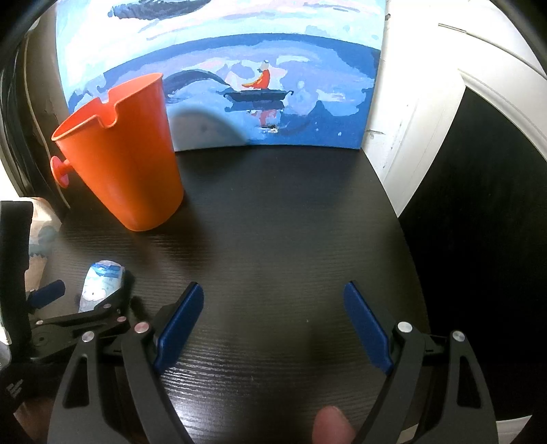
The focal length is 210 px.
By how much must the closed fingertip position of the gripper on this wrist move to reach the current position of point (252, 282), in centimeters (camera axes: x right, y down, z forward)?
(-2.0, 0.8, 5.3)

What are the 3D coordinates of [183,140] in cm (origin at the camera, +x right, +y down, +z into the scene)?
(-13.7, -13.7, 27.8)

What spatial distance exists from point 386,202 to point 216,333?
24.3 centimetres

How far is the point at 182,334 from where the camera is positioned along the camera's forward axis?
8.1 cm

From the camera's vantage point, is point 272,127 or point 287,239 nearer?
point 287,239

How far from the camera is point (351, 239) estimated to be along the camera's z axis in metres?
0.208

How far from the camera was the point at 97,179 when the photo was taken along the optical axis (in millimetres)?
131

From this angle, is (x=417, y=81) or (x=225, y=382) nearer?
(x=225, y=382)

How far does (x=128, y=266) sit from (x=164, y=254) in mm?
46

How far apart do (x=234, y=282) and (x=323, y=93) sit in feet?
0.834

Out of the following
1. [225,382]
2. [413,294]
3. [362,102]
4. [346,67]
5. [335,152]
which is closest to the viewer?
[225,382]

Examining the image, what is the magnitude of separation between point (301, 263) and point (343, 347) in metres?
0.085

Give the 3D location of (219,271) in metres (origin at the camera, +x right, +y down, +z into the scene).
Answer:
(-0.049, 0.036, 0.187)

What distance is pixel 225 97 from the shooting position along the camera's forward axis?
0.763 feet

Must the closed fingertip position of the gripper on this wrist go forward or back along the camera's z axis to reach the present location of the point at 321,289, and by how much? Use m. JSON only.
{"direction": "forward", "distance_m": 0.050}

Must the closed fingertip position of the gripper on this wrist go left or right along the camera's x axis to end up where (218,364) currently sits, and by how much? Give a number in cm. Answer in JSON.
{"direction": "left", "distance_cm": 4.4}

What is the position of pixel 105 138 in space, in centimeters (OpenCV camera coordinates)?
(-12.2, -6.7, 10.6)

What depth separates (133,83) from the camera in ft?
0.493

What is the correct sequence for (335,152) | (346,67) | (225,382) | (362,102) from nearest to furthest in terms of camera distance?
(225,382)
(346,67)
(362,102)
(335,152)

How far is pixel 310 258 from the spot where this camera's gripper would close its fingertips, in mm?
76

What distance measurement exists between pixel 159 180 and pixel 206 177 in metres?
0.083

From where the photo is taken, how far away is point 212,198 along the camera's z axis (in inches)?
9.33

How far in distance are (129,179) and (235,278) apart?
130 millimetres

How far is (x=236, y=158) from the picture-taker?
0.920ft

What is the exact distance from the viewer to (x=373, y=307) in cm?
8.6

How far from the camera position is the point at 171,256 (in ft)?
0.635

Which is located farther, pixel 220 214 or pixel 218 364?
pixel 220 214
